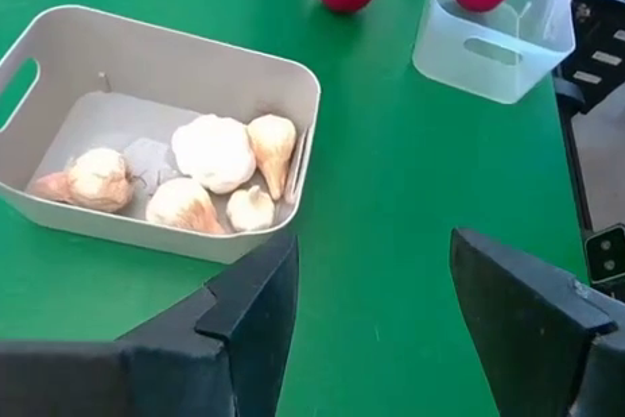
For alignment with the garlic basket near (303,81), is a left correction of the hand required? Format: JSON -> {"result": true}
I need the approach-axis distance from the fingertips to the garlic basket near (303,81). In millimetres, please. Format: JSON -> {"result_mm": 233}
